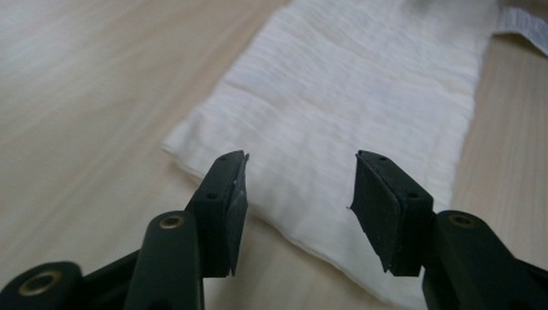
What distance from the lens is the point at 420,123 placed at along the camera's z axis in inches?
6.99

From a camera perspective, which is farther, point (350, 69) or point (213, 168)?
point (350, 69)

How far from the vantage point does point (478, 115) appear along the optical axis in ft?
0.62

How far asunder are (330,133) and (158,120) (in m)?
0.10

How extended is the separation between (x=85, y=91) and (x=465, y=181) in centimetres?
22.3

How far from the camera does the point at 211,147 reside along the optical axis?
15.0 centimetres

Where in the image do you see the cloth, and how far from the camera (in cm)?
(361, 97), 17.8 cm

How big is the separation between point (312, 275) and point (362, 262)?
0.03m

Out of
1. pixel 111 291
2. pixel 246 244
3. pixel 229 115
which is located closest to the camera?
pixel 111 291

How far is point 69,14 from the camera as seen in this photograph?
180 mm

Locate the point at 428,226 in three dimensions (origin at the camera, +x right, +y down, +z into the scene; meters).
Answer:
(0.039, 0.018, 0.071)

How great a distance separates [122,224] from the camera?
0.414 ft

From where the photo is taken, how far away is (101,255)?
11.9 cm

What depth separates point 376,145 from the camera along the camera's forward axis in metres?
0.17

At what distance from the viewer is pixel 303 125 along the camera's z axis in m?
0.16

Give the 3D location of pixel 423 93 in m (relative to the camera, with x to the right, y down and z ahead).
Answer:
(0.102, -0.042, 0.190)

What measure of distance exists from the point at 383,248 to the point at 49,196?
142 mm
